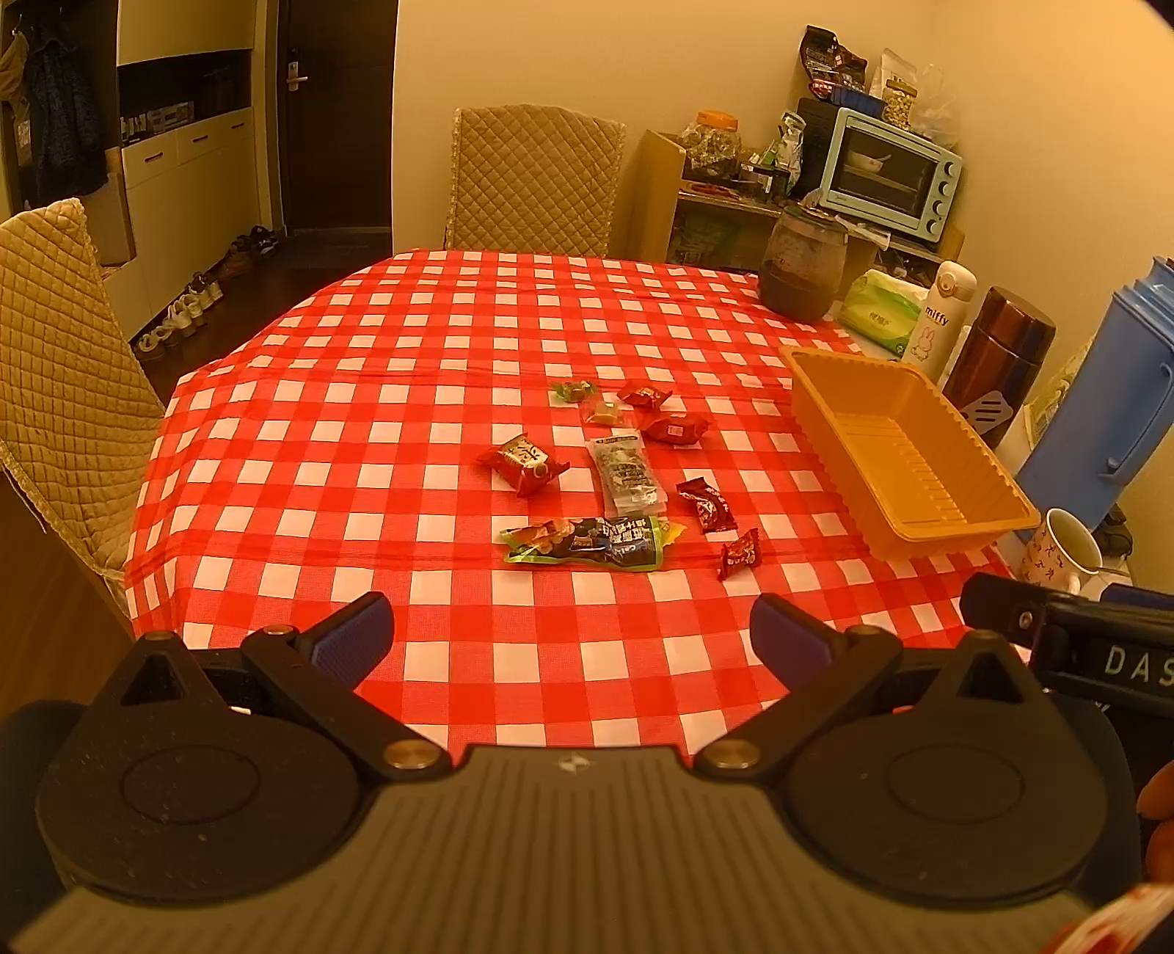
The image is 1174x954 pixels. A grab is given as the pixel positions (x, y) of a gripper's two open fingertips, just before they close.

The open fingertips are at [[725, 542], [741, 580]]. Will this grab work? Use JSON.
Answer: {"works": true}

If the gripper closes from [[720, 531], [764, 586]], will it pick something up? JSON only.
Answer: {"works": true}

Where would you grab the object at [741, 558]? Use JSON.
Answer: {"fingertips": [[721, 541], [752, 580]]}

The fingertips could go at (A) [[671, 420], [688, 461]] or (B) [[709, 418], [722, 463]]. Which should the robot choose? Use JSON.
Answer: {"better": "A", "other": "slips"}

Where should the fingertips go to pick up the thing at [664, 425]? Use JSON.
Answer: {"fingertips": [[649, 445], [715, 429]]}

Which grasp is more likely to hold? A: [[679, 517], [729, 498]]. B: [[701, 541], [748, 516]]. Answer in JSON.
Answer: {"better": "A", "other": "slips"}

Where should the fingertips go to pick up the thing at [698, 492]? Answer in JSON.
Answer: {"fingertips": [[679, 517], [728, 497]]}

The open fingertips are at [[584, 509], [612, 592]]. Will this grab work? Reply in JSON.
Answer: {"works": true}

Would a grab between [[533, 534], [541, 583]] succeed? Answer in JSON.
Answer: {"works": false, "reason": "off_balance"}

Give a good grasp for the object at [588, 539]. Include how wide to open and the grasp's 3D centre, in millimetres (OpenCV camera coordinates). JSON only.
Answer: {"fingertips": [[588, 512], [604, 584]], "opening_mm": 67, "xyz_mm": [18, 60, 389]}

